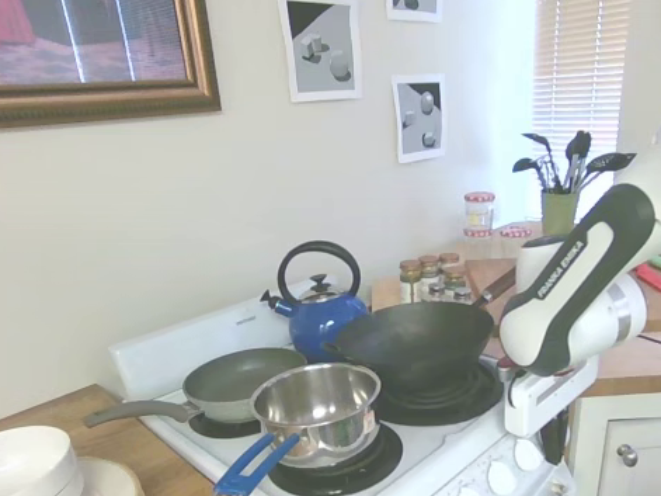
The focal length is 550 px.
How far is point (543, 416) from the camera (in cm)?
76.2
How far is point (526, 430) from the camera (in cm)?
73.9
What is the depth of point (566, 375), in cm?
76.0
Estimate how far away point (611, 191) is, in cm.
50.1
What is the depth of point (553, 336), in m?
0.58
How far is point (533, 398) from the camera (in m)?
0.74
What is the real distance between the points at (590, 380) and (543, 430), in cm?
10.7
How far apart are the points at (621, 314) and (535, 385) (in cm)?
15.9
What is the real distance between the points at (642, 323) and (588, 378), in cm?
20.7
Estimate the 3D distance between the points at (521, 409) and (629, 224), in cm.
31.7
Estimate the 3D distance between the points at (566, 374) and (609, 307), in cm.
16.5
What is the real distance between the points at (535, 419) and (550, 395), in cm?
4.4
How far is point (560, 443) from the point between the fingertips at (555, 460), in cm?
3.7
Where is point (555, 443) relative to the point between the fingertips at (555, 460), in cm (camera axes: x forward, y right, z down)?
-3.2, -1.1, -3.3
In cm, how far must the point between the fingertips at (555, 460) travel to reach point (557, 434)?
5.5
